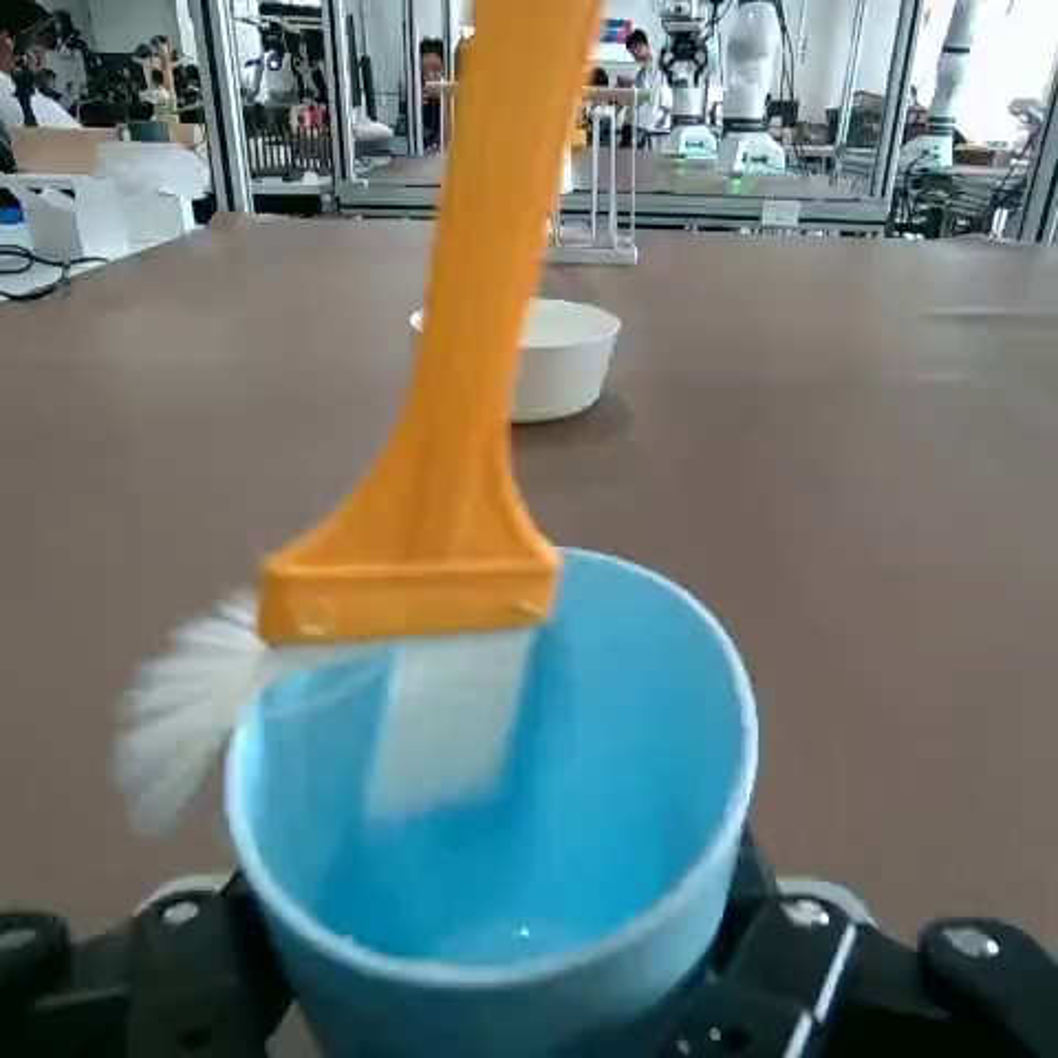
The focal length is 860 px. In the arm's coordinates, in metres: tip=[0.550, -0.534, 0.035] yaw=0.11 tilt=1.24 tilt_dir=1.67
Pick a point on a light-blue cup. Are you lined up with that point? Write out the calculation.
Light-blue cup: pixel (523, 924)
Spot straight below the gripper: (522, 818)
Offset right in the image ≈ 0.000 m
Offset up in the image ≈ -0.002 m
Image right, in the arm's axes = (cos(yaw), sin(yaw)) = (cos(0.11), sin(0.11)) = (0.994, 0.110)
Image up, in the arm's axes = (-sin(yaw), cos(yaw)) = (-0.110, 0.994)
Move = offset right * image right + offset up * image up = 0.000 * (0.994, 0.110) + (-0.002) * (-0.110, 0.994) = (0.000, -0.002) m
Target = tip + move = (0.550, -0.534) + (0.000, -0.002) = (0.550, -0.536) m
Length of the move = sqrt(0.000^2 + (-0.002)^2) = 0.002 m
Lined up (within 0.02 m)? 0.002 < 0.02, so yes
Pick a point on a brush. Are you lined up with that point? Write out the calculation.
Brush: pixel (435, 571)
Spot straight below the gripper: (522, 818)
Offset right in the image ≈ -0.009 m
Offset up in the image ≈ -0.021 m, after correcting for the viewing angle (in raw pixels, the point is above the landing spot)
Image right, in the arm's axes = (cos(yaw), sin(yaw)) = (cos(0.11), sin(0.11)) = (0.994, 0.110)
Image up, in the arm's axes = (-sin(yaw), cos(yaw)) = (-0.110, 0.994)
Move = offset right * image right + offset up * image up = -0.009 * (0.994, 0.110) + (-0.021) * (-0.110, 0.994) = (-0.007, -0.022) m
Target = tip + move = (0.550, -0.534) + (-0.007, -0.022) = (0.543, -0.556) m
Length of the move = sqrt((-0.007)^2 + (-0.022)^2) = 0.023 m
Lined up (within 0.02 m)? 0.023 >= 0.02, so no
